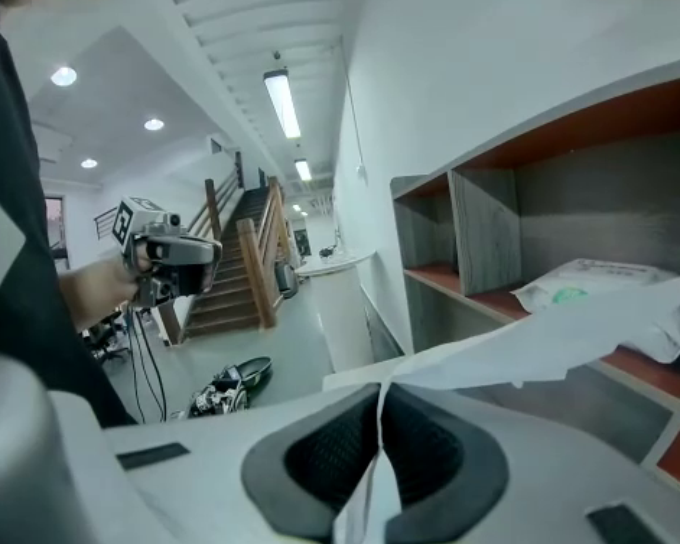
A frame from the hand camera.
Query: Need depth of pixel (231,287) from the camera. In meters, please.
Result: approx. 3.14 m
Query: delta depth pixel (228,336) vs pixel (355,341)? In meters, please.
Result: approx. 1.20 m
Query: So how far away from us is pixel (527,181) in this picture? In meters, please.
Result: approx. 0.26 m
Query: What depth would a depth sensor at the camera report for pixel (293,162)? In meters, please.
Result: approx. 4.03 m
